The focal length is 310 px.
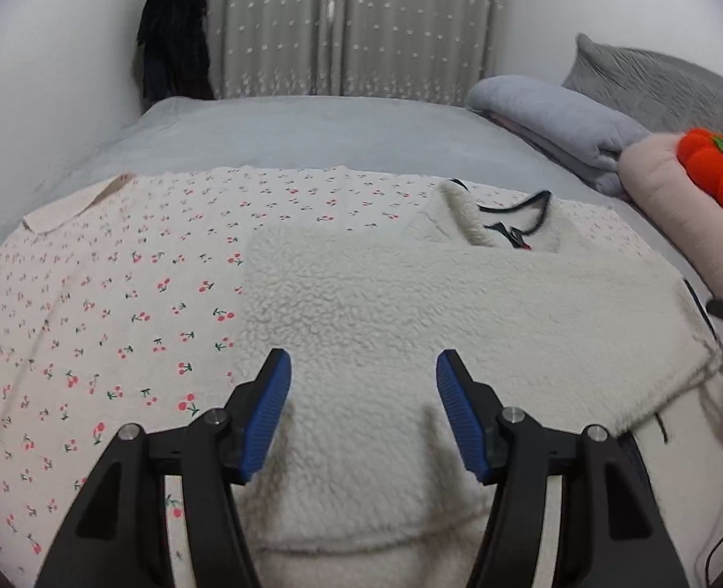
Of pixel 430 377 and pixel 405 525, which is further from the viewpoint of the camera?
pixel 430 377

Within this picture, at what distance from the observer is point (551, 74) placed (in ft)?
4.074

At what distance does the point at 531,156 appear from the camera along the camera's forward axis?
74.6 centimetres

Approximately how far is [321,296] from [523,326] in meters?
0.128

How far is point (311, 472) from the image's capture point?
0.110 metres

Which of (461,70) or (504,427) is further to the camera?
(461,70)

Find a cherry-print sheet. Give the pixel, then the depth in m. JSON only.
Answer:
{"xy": [101, 313], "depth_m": 0.199}

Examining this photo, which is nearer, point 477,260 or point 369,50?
point 477,260

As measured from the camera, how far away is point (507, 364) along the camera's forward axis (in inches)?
6.14

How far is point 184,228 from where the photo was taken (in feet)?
0.986

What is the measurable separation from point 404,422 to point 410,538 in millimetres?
54

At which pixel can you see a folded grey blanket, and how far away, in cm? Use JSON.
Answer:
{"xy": [551, 118], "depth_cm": 72.9}

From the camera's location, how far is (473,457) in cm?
7.0

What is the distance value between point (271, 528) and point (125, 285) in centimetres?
25.0

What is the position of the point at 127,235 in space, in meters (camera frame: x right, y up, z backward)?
(-0.280, 0.068, -0.285)

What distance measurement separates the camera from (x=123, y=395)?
0.154 meters

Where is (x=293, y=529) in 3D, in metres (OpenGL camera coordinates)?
(-0.027, -0.092, -0.092)

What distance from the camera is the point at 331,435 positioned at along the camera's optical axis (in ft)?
0.402

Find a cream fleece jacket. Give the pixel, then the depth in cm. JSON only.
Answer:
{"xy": [426, 303], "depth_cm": 18.3}

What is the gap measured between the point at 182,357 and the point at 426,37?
203.0cm
